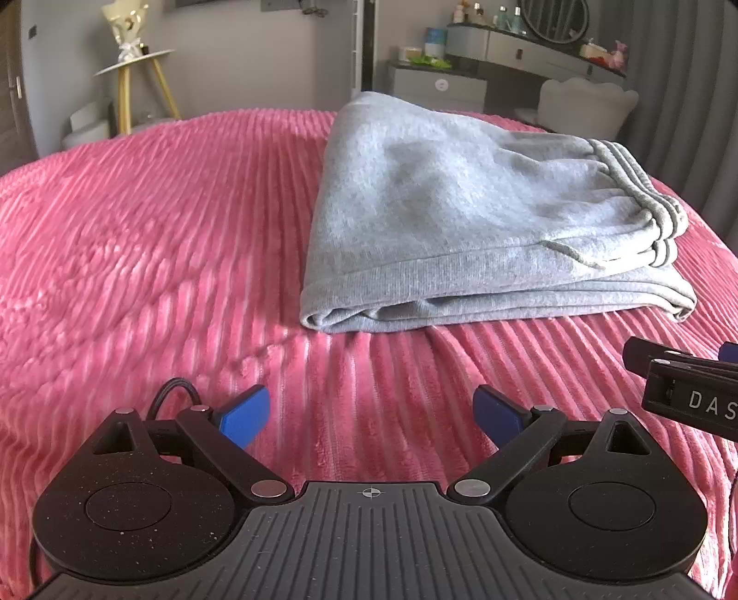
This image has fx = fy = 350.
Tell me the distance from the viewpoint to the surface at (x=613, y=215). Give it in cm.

around 21.4 cm

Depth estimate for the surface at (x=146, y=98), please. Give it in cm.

around 137.4 cm

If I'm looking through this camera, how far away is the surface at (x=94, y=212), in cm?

around 29.1 cm

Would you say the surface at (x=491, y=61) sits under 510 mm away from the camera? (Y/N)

N

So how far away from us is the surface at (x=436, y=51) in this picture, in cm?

around 125.9 cm

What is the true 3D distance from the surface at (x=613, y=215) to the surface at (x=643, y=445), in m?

around 0.217 m

